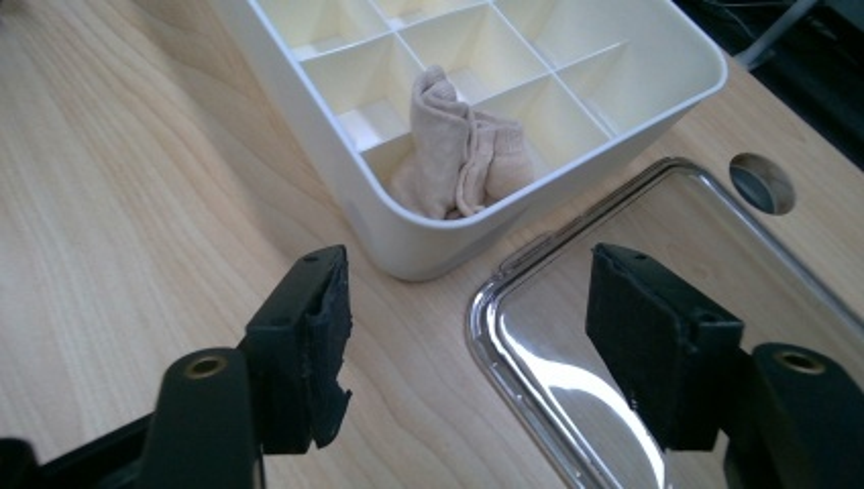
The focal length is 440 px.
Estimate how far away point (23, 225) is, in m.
0.201
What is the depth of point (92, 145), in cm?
22.3
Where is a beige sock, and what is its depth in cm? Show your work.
Pixel: (424, 180)
Endpoints: (412, 136), (467, 149)
Span in the image = sqrt((467 - 412)**2 + (149 - 136)**2) = 57 px
Real span ~ 2.3 cm
Depth = focal length * real span / span in the image = 440 * 2.3 / 57 = 17.8 cm
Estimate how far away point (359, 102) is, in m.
0.254
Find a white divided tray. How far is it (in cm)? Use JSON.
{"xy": [591, 68], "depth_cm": 25.3}
